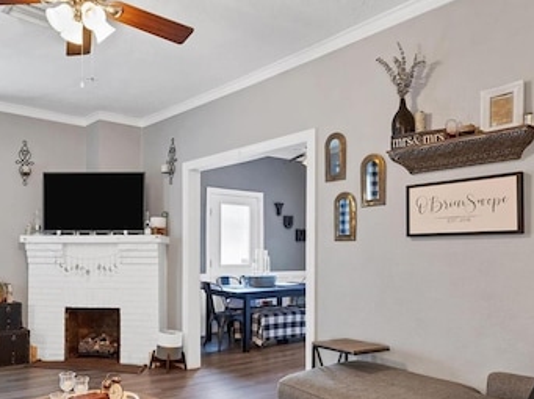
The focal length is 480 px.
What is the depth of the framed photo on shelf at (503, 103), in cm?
269.5
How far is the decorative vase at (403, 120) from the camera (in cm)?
310.1
